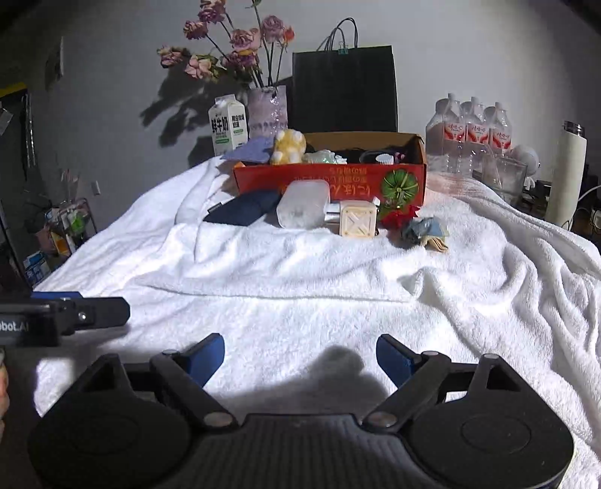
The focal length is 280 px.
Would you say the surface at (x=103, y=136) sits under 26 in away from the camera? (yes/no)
no
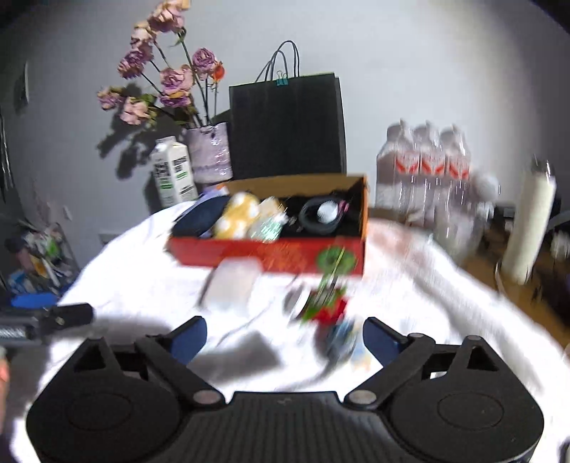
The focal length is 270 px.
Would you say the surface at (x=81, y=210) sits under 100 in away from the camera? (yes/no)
yes
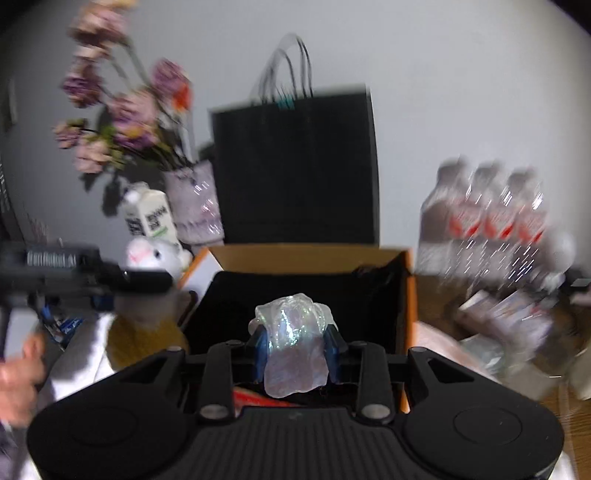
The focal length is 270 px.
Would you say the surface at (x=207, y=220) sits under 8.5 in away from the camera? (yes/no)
no
